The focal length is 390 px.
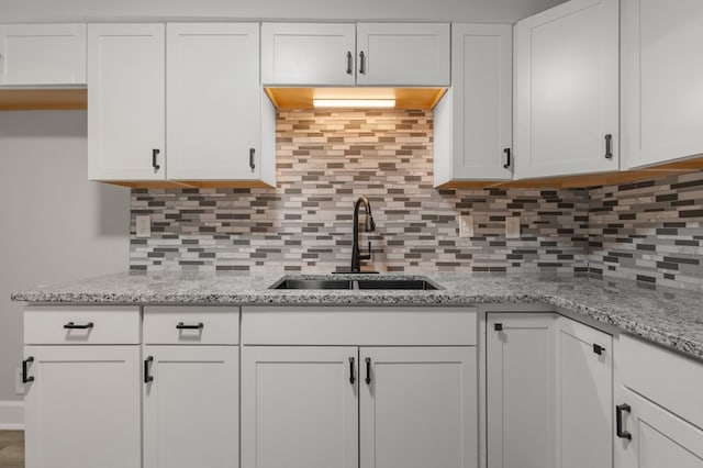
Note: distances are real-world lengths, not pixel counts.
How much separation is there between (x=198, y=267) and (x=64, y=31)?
4.43 ft

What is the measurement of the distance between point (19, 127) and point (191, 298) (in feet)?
5.99

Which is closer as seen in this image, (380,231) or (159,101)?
(159,101)

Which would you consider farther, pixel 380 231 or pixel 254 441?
pixel 380 231

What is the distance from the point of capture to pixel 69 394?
1.55 m

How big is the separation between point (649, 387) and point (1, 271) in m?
3.20

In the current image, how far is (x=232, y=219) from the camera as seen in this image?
2240 mm

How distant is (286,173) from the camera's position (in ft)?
7.33

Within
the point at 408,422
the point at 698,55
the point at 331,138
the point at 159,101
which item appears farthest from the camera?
the point at 331,138

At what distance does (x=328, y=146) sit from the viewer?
7.34 ft

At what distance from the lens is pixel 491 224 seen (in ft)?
7.36

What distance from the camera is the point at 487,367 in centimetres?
156

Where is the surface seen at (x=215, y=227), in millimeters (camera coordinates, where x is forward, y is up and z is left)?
(2240, 35, 787)

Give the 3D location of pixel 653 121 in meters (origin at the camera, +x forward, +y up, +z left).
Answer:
(1.39, 0.40, -1.08)

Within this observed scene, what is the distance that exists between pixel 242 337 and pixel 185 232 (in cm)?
97

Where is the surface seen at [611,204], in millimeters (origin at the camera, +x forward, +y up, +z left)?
(2049, 154, -1378)

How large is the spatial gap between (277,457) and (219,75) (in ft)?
5.71

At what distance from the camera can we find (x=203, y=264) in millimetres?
2238

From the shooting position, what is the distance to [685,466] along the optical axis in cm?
93

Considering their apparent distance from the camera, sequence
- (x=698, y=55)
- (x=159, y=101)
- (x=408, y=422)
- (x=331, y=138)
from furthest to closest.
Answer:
(x=331, y=138) > (x=159, y=101) > (x=408, y=422) > (x=698, y=55)

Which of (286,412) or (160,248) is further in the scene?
(160,248)

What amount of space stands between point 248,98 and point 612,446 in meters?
2.01

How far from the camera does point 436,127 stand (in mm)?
2145
